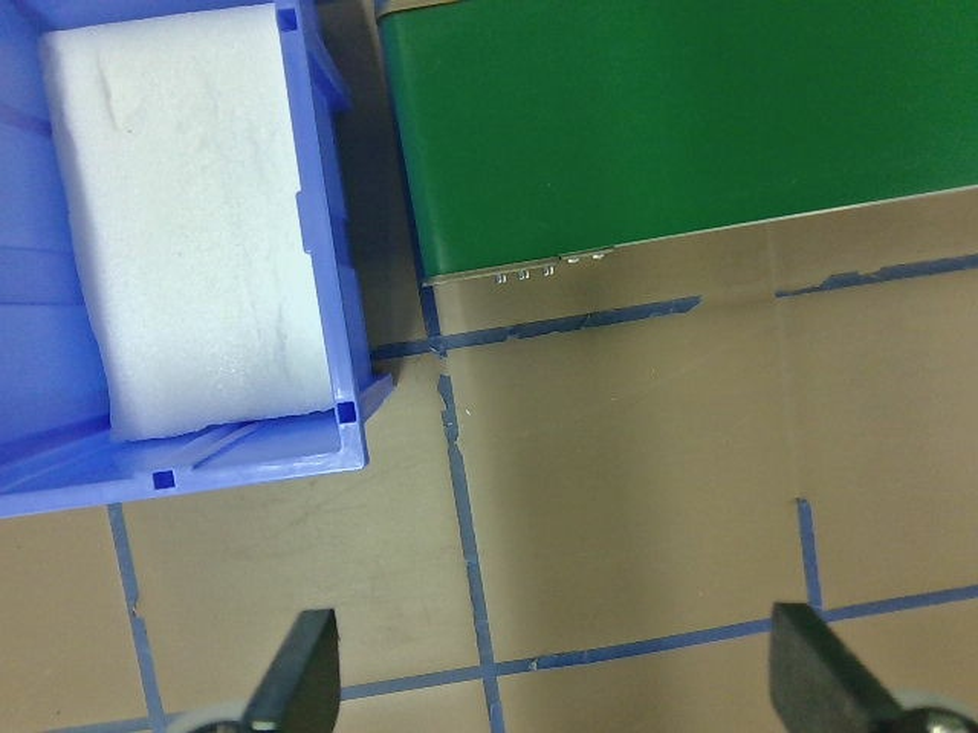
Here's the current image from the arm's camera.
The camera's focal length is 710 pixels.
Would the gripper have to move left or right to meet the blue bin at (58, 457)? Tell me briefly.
The blue bin? left.

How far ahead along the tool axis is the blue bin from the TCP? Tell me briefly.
24.9 cm.

